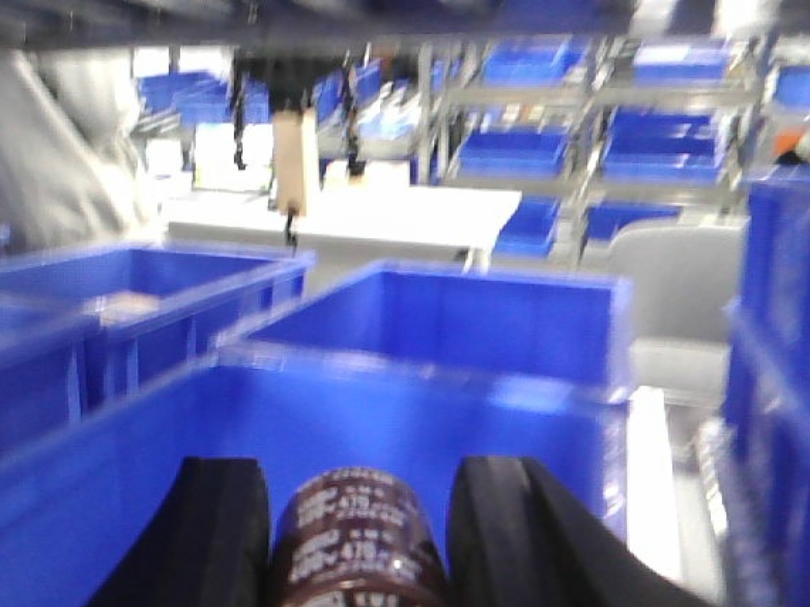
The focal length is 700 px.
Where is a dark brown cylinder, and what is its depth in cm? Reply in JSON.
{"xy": [359, 589], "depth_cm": 10.2}
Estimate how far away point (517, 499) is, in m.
0.106
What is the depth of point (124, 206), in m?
1.420
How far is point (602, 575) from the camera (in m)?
0.083
